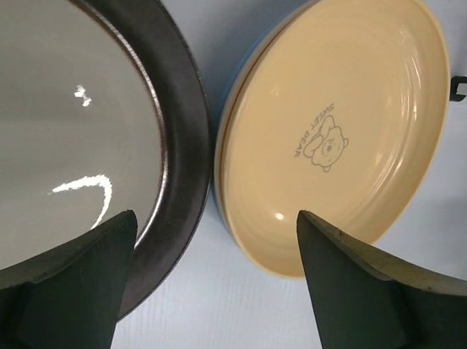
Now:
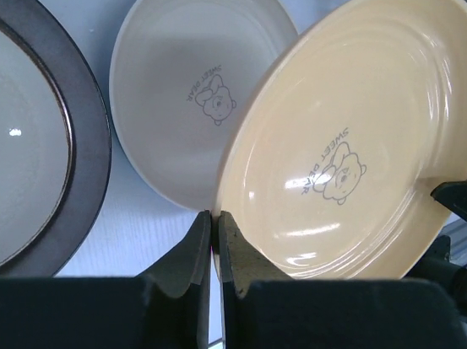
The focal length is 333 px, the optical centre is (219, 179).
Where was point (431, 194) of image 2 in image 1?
out of view
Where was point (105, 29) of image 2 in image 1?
[226, 47]
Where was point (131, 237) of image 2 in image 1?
[194, 275]
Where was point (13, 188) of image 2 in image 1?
[92, 222]
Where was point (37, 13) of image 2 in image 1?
[167, 34]
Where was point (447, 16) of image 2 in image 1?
out of view
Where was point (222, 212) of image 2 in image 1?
on the gripper
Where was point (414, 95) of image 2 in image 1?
out of view
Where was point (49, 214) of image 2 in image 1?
hidden
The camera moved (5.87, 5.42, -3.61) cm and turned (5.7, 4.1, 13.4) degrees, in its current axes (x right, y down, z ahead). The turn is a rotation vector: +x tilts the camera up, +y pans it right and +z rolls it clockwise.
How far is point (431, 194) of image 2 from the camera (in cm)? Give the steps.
In image 1: out of view, so can't triangulate
Depth ~ 23.0 cm
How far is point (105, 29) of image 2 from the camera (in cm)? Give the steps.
In image 1: (226, 47)
Lens distortion: small
Without the rotation = (226, 47) rotated by (-5.7, -4.1, -13.4) degrees = (176, 88)
Shift in x = 176 - 105 = 71 px
Pixels from centre = 176 - 219 = -43 px
Depth = (focal length * move right - pixels from centre * move ahead) / shift = (333 * 5.87 - (-43) * (-3.61)) / 71 = (1954.71 - 155.23) / 71 = 1799.48 / 71 = 25.3 cm
